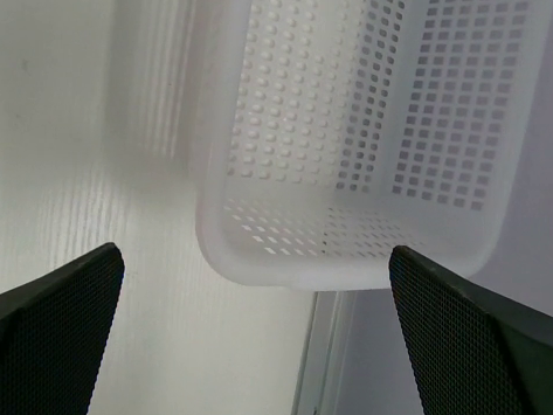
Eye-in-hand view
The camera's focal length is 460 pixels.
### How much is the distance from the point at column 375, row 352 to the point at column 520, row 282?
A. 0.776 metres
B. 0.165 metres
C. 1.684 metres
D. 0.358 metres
B. 0.165 metres

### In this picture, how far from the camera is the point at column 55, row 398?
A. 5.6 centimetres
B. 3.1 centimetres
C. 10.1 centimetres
C. 10.1 centimetres

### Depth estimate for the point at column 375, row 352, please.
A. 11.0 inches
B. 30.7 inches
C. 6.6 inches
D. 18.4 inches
D. 18.4 inches

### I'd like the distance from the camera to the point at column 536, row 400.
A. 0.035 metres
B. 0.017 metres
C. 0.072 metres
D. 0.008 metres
C. 0.072 metres

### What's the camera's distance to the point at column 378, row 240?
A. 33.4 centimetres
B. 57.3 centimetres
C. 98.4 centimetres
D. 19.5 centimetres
A. 33.4 centimetres

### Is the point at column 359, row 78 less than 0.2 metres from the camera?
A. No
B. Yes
A. No

